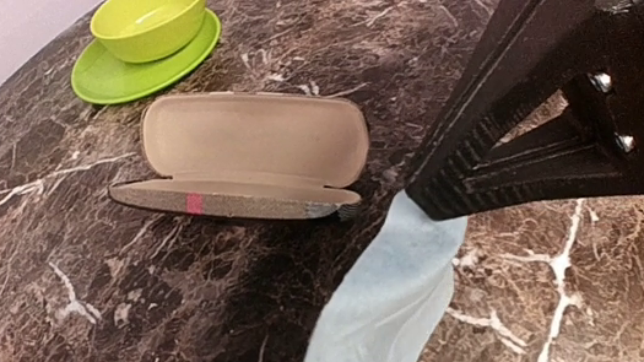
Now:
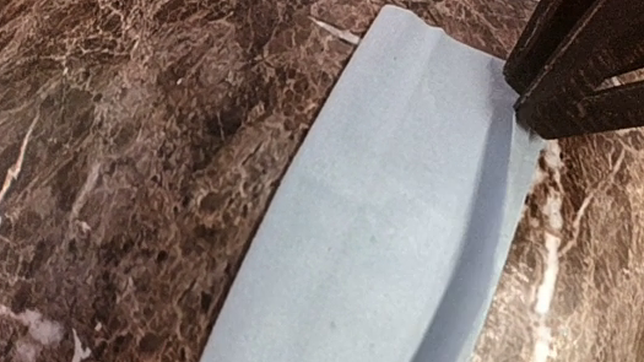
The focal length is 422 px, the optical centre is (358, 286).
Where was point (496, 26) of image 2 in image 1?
[521, 289]
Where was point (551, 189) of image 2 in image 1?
out of view
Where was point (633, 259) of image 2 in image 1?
out of view
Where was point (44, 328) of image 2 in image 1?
out of view
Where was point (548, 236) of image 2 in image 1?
out of view
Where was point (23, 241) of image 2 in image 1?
out of view
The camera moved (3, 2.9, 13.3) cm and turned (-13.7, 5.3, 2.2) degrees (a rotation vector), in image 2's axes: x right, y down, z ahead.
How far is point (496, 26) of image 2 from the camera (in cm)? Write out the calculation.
Match in image 1: (521, 289)
Lens distortion: too large to triangulate
Estimated depth ~ 12.5 cm
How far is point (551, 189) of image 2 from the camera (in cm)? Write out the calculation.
Match in image 1: out of view, so can't triangulate
Estimated depth ~ 11.7 cm
